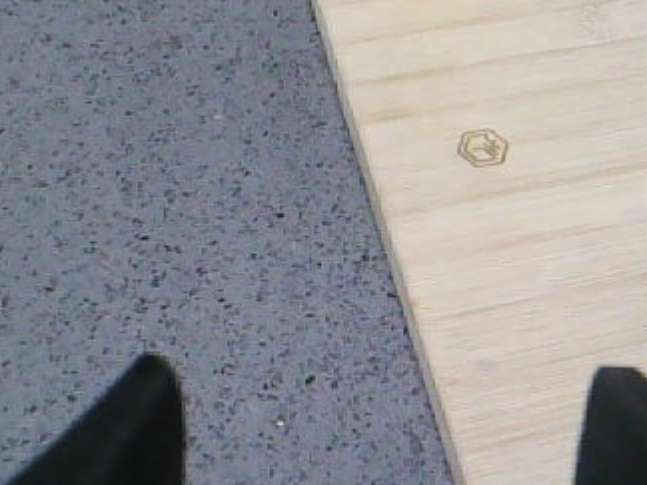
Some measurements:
distance camera the surface at (456,152)
(Unit: cm) Answer: 33.0 cm or so.
Tell me how far into the scene the surface at (634,78) sits, measured from the camera. (Unit: cm) Answer: Around 34.9 cm.
What is the distance between the surface at (556,294) and the surface at (276,156), measured point to point in cm? Answer: Just about 11.4 cm.
How far apart, point to point, are the surface at (130,206) and the surface at (456,152) in cm? Answer: They're about 11.3 cm apart.
Which of these two is further from the camera: the surface at (556,294), the surface at (92,38)? Answer: The more distant is the surface at (92,38).
distance camera the surface at (130,206)
(Unit: cm) Answer: The depth is 34.3 cm.
Checking: how far is the surface at (160,124) from my camera right now in cm? Answer: It's roughly 36.3 cm from the lens.
What's the depth of the surface at (276,156) in this frame in cm? Answer: Maybe 35.4 cm.
